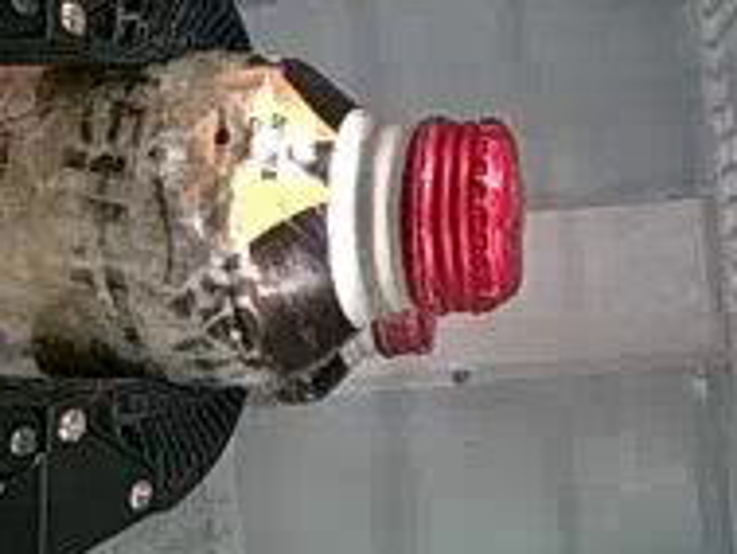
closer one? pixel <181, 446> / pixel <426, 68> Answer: pixel <181, 446>
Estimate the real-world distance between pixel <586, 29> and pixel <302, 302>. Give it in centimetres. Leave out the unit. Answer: 36.3
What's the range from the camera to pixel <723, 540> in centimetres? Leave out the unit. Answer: 44.8
